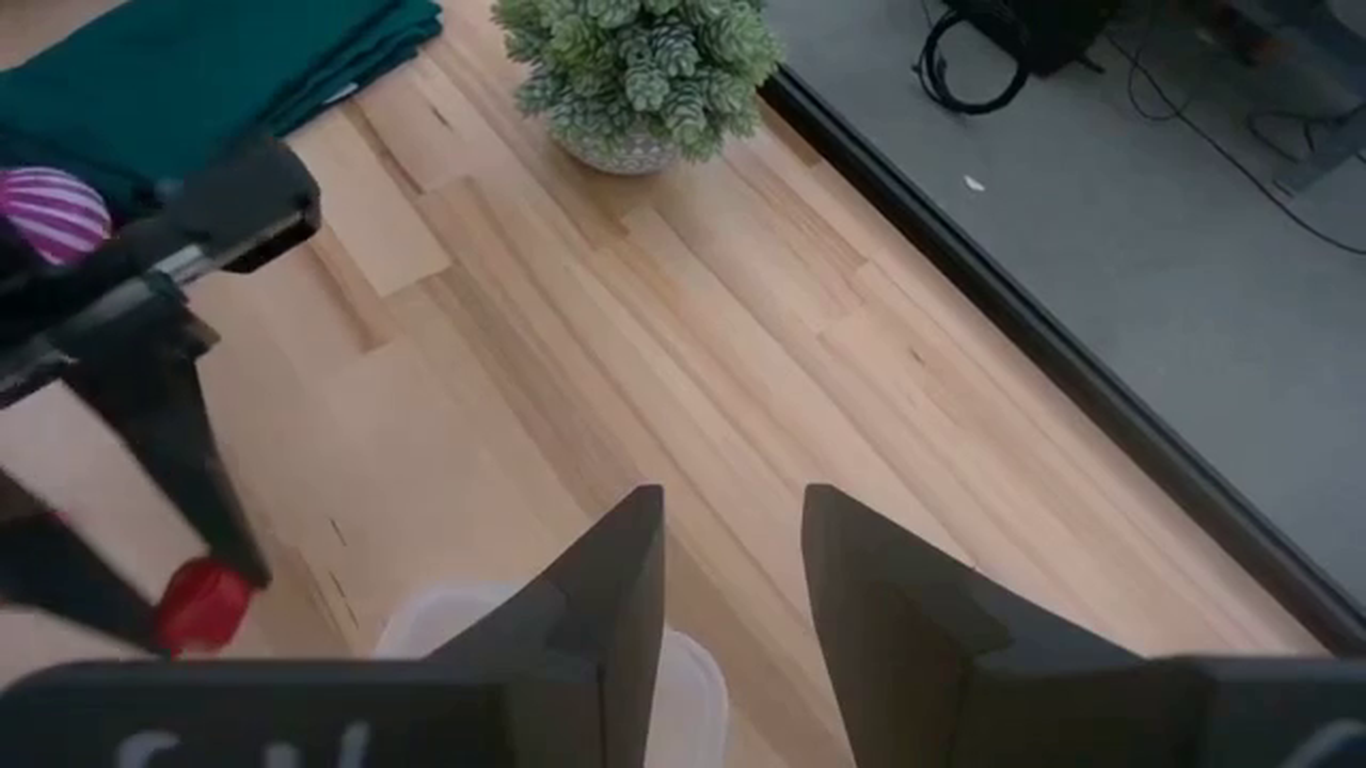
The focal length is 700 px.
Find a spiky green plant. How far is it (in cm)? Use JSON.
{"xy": [647, 65], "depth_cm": 32.1}
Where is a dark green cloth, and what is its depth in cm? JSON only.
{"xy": [182, 75], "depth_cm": 37.5}
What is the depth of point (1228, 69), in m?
2.336
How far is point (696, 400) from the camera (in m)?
0.363
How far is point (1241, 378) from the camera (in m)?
1.681
